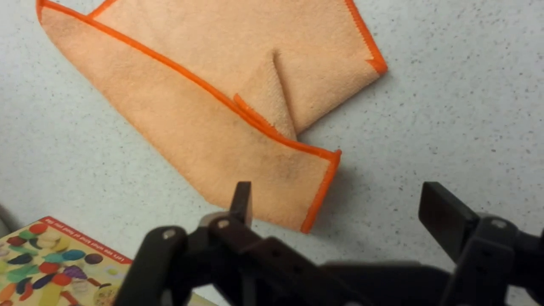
I want to know how far the spot at pixel (18, 284) is from the spot at pixel (62, 72). Answer in cm. 19.2
Which one is closer up, the spot at pixel (36, 244) or the spot at pixel (18, 284)? spot at pixel (18, 284)
Report the depth value at the spot at pixel (62, 72). Answer in cm. 29.8
Given the spot at pixel (444, 201) and the spot at pixel (147, 199), return the one farther from the camera. spot at pixel (147, 199)
How far from the camera would you say the spot at pixel (97, 277) is (cm)? 29.4
If you measured straight from the spot at pixel (157, 12) to the spot at pixel (147, 199) with a ruler, what would you get (cm)? 17.1
